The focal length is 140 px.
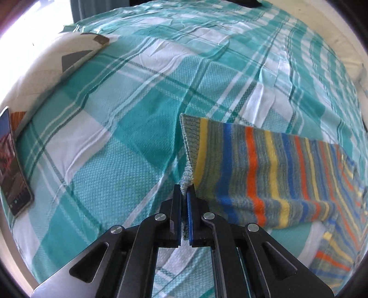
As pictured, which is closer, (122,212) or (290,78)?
(122,212)

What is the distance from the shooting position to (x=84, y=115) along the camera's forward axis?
14.4 centimetres

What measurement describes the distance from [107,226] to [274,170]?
0.170m

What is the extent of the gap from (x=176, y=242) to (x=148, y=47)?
0.261 meters

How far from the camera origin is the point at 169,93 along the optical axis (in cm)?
15.4

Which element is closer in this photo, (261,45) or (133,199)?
(133,199)

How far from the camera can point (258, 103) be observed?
15.5cm

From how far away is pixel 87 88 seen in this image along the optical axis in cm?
16.0

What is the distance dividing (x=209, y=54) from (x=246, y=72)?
0.070 metres

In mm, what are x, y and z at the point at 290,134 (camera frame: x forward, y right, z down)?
(141, 139, -23)

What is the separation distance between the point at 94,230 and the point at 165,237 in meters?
0.085

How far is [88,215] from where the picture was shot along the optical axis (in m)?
0.102

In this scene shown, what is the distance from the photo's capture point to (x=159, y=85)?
6.24 inches

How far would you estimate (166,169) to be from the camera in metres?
0.125

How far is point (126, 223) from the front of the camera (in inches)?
4.07

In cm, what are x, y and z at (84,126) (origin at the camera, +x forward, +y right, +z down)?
(13.7, -11.4, -2.9)

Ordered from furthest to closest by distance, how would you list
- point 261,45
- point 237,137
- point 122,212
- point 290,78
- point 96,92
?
point 261,45
point 290,78
point 96,92
point 237,137
point 122,212

